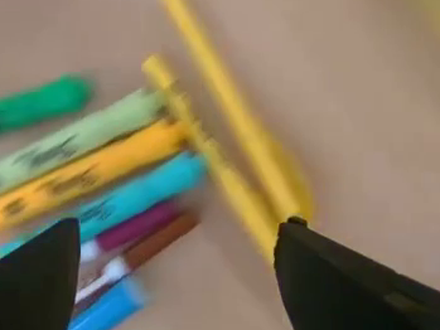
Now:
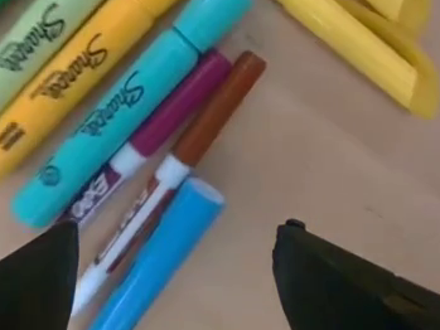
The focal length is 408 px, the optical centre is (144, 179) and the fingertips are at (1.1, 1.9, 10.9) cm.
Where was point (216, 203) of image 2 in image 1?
[139, 302]
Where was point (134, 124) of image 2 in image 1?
[102, 228]
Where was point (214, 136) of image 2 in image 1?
[153, 256]
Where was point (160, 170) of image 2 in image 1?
[110, 264]
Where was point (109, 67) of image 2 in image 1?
[94, 188]
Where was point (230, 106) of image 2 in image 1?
[167, 240]
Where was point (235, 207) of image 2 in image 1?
[154, 307]
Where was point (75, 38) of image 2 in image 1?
[81, 160]
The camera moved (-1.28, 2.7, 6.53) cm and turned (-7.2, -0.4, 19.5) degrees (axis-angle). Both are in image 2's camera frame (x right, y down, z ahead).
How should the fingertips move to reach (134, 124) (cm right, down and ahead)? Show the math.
Same point in image 1: (102, 228)
Lens distortion: small
Without the rotation = (102, 228) rotated by (7.2, 0.4, -19.5) degrees = (115, 188)
Parallax in y = 188 − 124 = 64 px
Pixels from centre = 188 − 179 = 9 px
Depth = (focal length × move down − pixels from centre × move ahead) ÷ parallax = (408 × 2.7 − 9 × 6.53) ÷ 64 = (1101.6 − 58.77) ÷ 64 = 1042.83 ÷ 64 = 16.3 cm
Right of the camera = (x − centre x) × depth ÷ focal length = (134 − 144) × 16.3 ÷ 408 = -0.4 cm
Down from the camera = (y − centre y) × depth ÷ focal length = (124 − 179) × 16.3 ÷ 408 = -2.2 cm
Offset = (right, down, depth) − fingertips = (-0.4, -2.2, 16.3) − (1.1, 1.9, 10.9) = (-1.5, -4.1, 5.4) cm
Would closing now pinch that exact spot? no
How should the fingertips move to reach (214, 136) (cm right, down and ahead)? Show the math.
Same point in image 1: (153, 256)
Lens distortion: small
Without the rotation = (153, 256) rotated by (7.2, 0.4, -19.5) degrees = (172, 197)
Parallax in y = 197 − 136 = 61 px
Pixels from centre = 197 − 179 = 18 px
Depth = (focal length × move down − pixels from centre × move ahead) ÷ parallax = (408 × 2.7 − 18 × 6.53) ÷ 61 = (1101.6 − 117.54) ÷ 61 = 984.06 ÷ 61 = 16.1 cm
Right of the camera = (x − centre x) × depth ÷ focal length = (214 − 144) × 16.1 ÷ 408 = 2.8 cm
Down from the camera = (y − centre y) × depth ÷ focal length = (136 − 179) × 16.1 ÷ 408 = -1.7 cm
Offset = (right, down, depth) − fingertips = (2.8, -1.7, 16.1) − (1.1, 1.9, 10.9) = (1.7, -3.6, 5.2) cm
Would closing now pinch that exact spot? no
